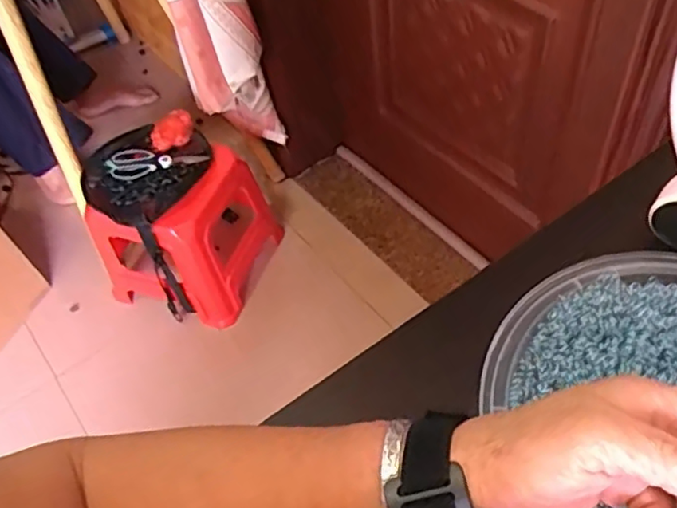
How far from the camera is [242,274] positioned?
1.370m

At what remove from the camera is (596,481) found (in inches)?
8.80

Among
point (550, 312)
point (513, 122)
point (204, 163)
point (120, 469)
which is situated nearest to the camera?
point (120, 469)

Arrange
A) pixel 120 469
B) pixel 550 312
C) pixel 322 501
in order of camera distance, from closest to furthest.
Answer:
pixel 322 501 < pixel 120 469 < pixel 550 312

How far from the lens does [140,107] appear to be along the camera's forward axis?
6.339ft

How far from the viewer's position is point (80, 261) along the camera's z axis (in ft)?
4.962

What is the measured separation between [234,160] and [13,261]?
1.833 feet

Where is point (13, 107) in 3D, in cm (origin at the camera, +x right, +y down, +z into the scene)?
(-71.2, -32.2, 142.5)

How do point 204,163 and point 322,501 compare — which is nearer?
point 322,501

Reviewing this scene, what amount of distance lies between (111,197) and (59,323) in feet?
1.320

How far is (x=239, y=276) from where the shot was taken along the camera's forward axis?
4.455 ft

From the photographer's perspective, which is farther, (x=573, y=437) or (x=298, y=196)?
(x=298, y=196)

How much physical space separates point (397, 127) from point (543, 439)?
4.225 feet

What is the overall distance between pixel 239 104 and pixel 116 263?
448 mm

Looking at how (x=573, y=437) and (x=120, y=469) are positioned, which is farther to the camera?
(x=120, y=469)

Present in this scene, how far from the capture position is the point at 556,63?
0.904 metres

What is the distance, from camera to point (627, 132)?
608mm

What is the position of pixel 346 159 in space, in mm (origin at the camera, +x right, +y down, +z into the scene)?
(25, -250, 1640)

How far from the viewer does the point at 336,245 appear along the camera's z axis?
146.9 centimetres

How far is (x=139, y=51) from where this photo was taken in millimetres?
2123

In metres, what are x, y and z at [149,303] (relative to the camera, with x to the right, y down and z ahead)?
(-0.433, 0.116, 1.442)

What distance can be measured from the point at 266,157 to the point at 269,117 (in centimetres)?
21.2

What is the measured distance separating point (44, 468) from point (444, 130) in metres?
1.170
